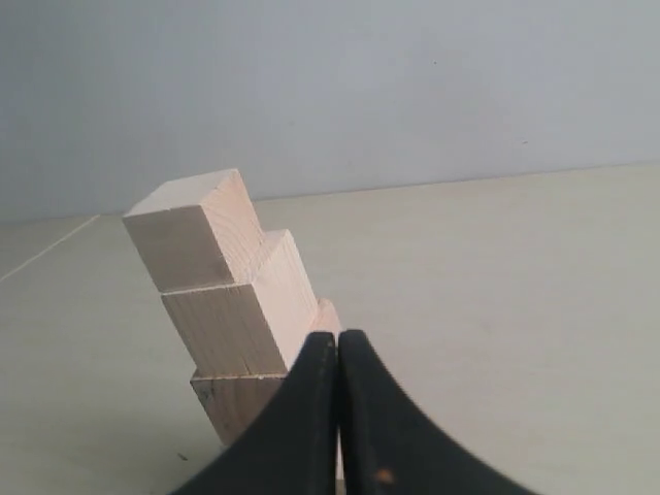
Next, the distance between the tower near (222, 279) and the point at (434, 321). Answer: 0.279 metres
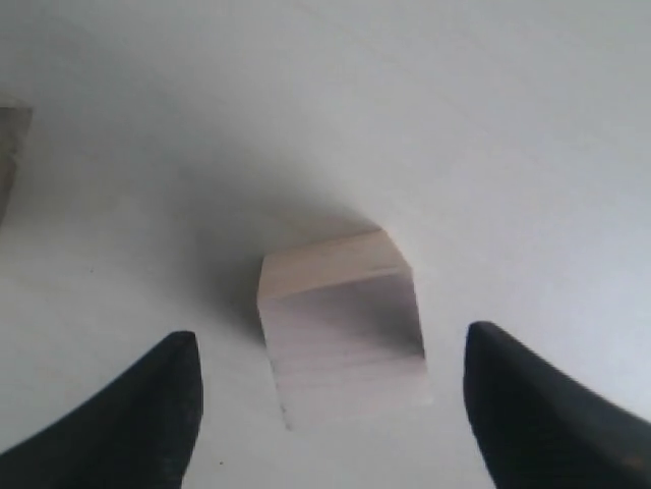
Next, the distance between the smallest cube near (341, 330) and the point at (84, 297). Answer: 0.087 metres
